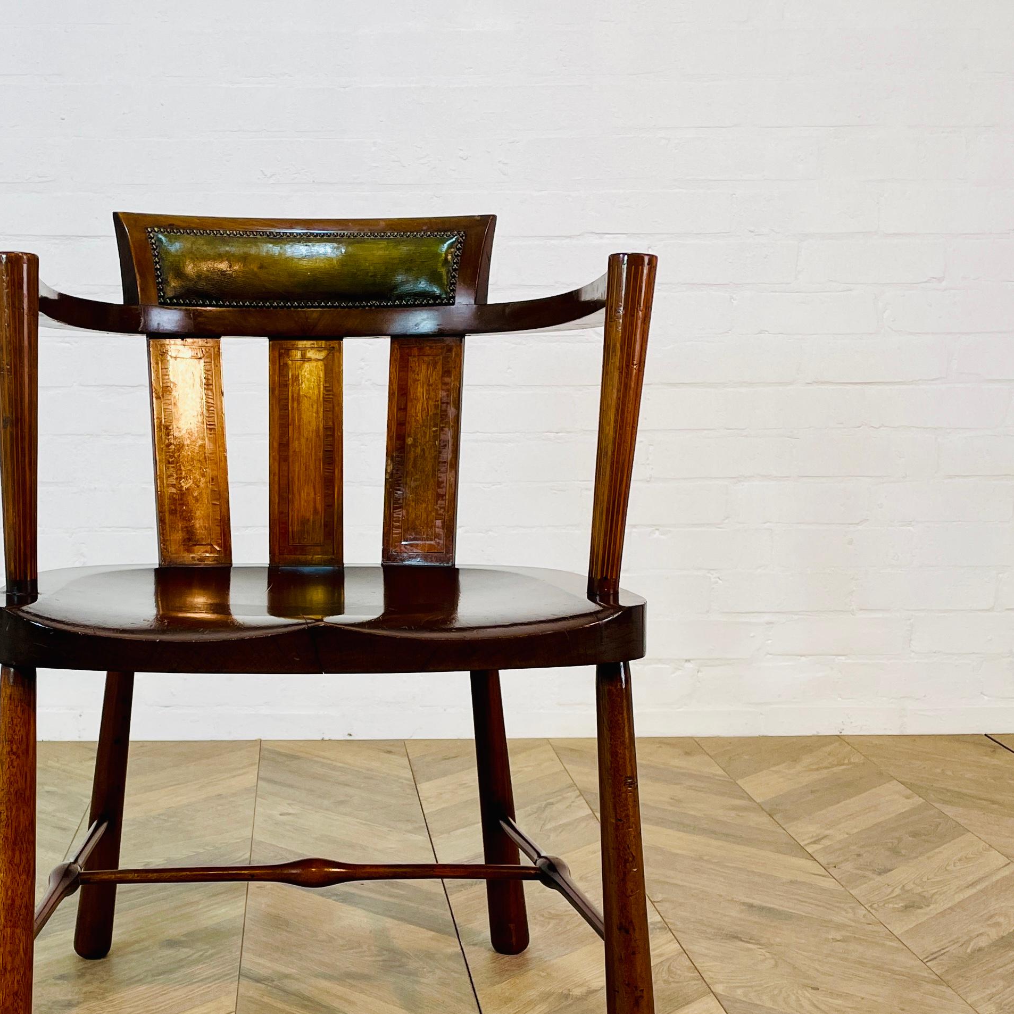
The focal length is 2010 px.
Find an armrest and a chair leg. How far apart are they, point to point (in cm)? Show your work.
Armrest: at (326, 320), depth ≈ 181.5 cm
Chair leg: at (626, 935), depth ≈ 153.3 cm
Gap across the image ≈ 57.0 cm
Depth gap = 181.5 − 153.3 = 28.2 cm
Straight-line distance = √(gap across the image² + depth gap²) = √(57.0² + 28.2²) = 63.6 cm
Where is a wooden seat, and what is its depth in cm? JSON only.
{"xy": [314, 576], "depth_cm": 173.4}
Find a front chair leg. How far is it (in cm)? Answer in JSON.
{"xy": [8, 940], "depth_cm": 151.4}
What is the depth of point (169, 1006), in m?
1.82
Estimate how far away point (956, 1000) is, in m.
1.84
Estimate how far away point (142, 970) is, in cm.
189.3
